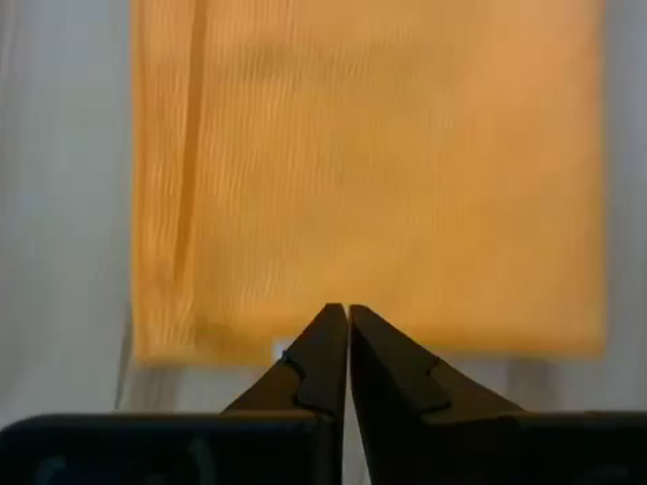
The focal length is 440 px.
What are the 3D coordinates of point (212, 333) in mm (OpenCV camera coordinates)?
(-36, 30, 140)

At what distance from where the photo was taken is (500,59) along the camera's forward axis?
0.496 feet

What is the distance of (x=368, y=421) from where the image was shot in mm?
84

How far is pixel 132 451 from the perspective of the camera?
35mm

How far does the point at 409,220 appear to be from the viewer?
0.147 metres

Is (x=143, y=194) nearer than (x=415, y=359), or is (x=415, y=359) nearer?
(x=415, y=359)

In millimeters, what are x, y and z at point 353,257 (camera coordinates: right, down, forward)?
(10, 5, 145)

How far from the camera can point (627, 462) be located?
0.120 feet

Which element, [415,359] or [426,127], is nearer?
[415,359]

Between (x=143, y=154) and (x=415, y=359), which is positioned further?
(x=143, y=154)

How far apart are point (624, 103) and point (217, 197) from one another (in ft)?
0.481

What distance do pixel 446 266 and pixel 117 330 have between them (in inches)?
4.37

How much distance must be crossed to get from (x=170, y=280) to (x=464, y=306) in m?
0.097

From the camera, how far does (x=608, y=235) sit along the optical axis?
0.513 ft

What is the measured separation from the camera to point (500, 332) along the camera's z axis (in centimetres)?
14.7

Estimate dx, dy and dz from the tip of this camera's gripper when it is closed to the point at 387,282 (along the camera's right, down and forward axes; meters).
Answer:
(0.015, -0.007, 0.036)

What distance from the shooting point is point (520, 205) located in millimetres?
150

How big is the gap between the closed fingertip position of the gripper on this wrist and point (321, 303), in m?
0.034

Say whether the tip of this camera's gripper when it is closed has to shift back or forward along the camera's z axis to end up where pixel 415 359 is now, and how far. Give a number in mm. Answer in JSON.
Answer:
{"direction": "back", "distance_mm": 35}

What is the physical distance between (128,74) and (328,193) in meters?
0.077

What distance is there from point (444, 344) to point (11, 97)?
165 millimetres

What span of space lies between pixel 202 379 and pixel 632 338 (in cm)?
15.0

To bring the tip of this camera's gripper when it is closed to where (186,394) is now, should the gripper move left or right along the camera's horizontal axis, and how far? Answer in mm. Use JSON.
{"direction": "left", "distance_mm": 51}

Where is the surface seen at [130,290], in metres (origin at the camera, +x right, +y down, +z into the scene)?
(-0.064, 0.016, 0.141)

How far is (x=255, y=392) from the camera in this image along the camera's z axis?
63 millimetres
